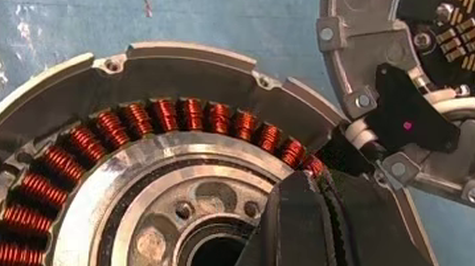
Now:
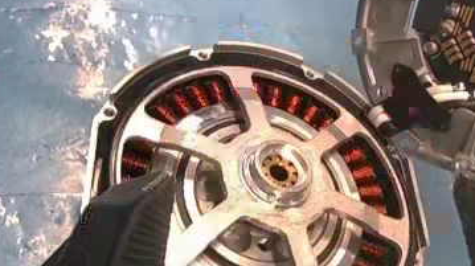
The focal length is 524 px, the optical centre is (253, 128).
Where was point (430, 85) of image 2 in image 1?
[426, 91]
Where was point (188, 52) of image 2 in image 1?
[90, 62]
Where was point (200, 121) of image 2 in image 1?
[121, 171]
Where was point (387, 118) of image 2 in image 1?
[371, 137]
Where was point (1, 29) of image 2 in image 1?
out of view
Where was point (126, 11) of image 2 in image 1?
out of view
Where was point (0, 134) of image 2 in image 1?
out of view
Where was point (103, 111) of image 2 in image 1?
out of view
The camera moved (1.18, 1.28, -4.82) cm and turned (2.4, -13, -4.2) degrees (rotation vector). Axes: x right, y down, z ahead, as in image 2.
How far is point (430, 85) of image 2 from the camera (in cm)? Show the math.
Same point in image 1: (426, 91)
Lens distortion: small
Corrected for the turn = (426, 91) rotated by (-2.4, 13, 4.2) degrees = (572, 129)
Parallax in x = 572 − 430 = 142 px
Pixels from centre = 572 − 253 = 319 px
Depth = (focal length × move right − pixels from centre × move ahead) / parallax = (524 × 1.18 − 319 × (-4.82)) / 142 = (618.32 − (-1537.58)) / 142 = 2155.9 / 142 = 15.2 cm
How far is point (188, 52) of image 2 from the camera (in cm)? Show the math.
Same point in image 1: (90, 62)
Lens distortion: small
Corrected for the turn = (90, 62) rotated by (-2.4, 13, 4.2) degrees = (218, 80)
Parallax in x = 218 − 188 = 30 px
Pixels from centre = 218 − 253 = -35 px
Depth = (focal length × move right − pixels from centre × move ahead) / parallax = (524 × 1.18 − (-35) × (-4.82)) / 30 = (618.32 − 168.7) / 30 = 449.62 / 30 = 15.0 cm
